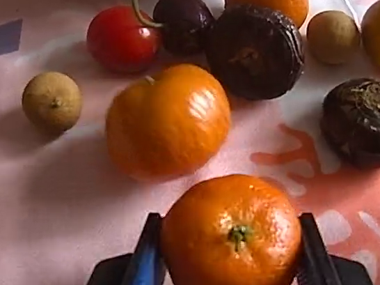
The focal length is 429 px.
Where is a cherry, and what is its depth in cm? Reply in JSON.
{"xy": [122, 39], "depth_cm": 17.4}
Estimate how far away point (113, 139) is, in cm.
14.1
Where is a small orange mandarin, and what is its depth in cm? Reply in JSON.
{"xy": [231, 241], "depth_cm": 9.9}
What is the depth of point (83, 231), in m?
0.15
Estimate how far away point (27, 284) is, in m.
0.13
